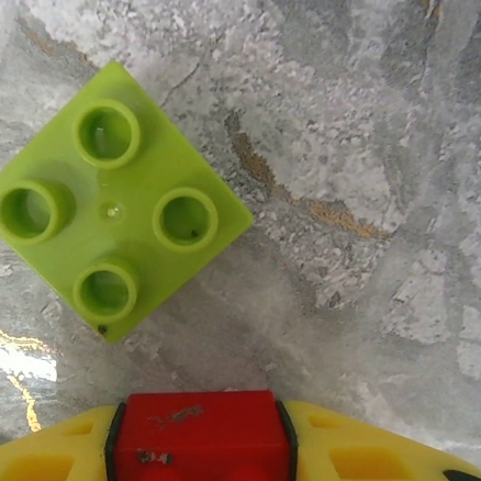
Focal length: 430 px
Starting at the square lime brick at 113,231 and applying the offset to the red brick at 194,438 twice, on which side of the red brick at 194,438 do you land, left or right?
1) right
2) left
1) right
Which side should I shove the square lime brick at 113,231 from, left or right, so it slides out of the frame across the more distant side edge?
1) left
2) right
1) left
